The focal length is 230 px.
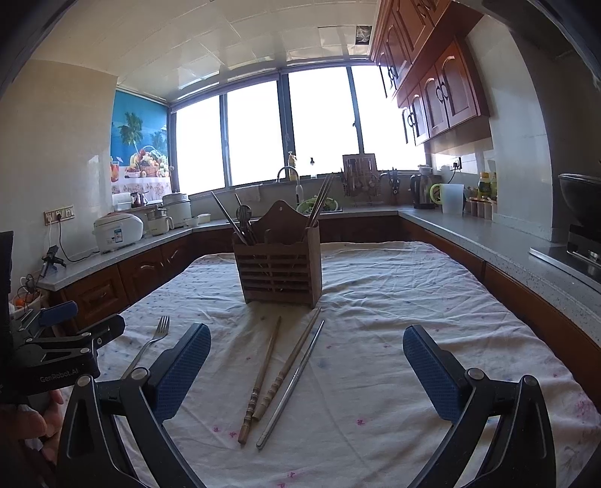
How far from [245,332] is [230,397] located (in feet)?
0.428

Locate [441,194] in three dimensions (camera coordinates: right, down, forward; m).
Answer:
(0.672, -0.311, 0.972)

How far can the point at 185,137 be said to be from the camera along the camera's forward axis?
209.7 centimetres

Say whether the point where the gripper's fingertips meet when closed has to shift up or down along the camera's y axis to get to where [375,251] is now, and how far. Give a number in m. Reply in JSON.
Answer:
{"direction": "up", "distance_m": 0.054}

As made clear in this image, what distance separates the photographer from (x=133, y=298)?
3.211ft

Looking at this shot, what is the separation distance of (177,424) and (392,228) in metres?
1.413

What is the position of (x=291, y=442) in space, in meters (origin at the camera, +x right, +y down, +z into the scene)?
(-0.012, 0.160, 0.153)

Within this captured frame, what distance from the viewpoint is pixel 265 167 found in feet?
6.934

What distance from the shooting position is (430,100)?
1.030 meters

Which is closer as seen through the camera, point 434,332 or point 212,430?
point 212,430

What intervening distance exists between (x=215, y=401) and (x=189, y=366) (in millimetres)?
168

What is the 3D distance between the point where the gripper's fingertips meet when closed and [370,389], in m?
0.143

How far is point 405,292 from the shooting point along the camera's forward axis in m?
0.404

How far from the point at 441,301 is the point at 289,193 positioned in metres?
1.731

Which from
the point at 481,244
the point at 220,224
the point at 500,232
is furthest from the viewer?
the point at 220,224

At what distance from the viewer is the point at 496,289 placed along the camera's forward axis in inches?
15.40

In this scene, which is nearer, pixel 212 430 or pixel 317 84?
pixel 212 430

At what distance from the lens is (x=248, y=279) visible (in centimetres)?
42.7

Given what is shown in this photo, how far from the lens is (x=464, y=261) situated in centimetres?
55.4

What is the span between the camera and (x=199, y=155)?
214.4 cm

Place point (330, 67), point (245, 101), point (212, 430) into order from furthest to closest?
point (245, 101) > point (330, 67) > point (212, 430)

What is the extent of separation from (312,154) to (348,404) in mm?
2108

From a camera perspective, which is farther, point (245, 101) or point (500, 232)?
point (245, 101)

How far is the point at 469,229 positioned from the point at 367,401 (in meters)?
0.706

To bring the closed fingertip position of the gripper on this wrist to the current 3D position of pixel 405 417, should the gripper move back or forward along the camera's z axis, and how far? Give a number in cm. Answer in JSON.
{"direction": "forward", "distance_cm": 3.1}

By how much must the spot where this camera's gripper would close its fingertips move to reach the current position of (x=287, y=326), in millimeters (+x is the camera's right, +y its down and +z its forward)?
(-28, 70, 217)

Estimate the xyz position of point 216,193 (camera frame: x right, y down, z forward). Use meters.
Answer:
(-0.853, -0.619, 2.049)
